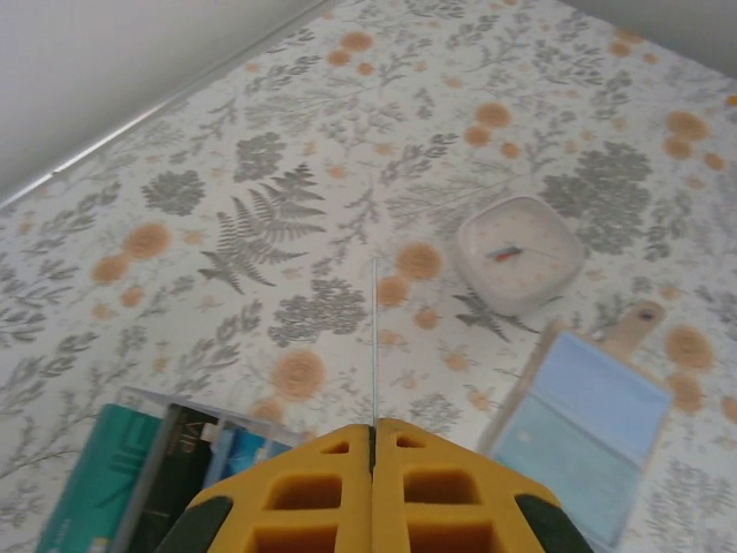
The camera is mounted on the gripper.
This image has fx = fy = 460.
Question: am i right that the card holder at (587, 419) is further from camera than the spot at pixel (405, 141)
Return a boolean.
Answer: false

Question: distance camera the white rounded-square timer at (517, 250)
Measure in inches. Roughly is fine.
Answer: That's 15 inches.

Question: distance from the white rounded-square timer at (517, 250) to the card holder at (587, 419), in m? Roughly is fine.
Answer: approx 0.14 meters

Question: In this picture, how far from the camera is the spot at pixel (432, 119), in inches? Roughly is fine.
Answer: Around 20 inches.

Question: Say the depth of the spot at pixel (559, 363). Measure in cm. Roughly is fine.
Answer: Depth: 35 centimeters.

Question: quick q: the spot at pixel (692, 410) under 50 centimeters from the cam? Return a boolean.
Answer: true

